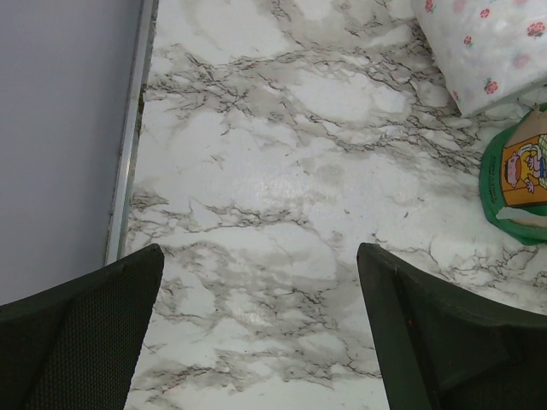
(1) How far are the gripper fingertips from the green snack bag at (514, 166) in centimeters? Roughly is fine. Reply in plain English.
Solution: 22 cm in a straight line.
